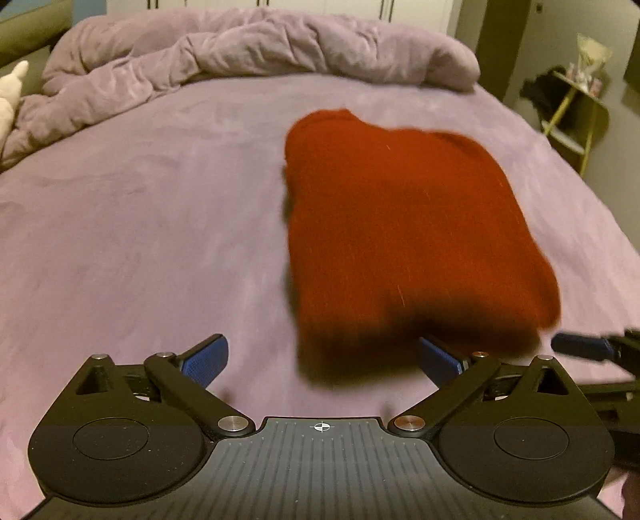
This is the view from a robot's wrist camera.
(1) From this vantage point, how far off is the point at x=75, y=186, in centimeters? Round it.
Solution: 34 cm, roughly.
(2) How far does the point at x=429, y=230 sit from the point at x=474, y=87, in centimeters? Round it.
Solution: Around 98 cm.
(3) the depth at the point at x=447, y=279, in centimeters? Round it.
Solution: Its depth is about 18 cm.
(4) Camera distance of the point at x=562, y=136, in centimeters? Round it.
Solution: The camera is 143 cm from the point at x=562, y=136.
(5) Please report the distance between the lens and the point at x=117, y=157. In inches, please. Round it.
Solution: It's 15 in away.
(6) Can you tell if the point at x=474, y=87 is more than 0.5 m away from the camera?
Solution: yes
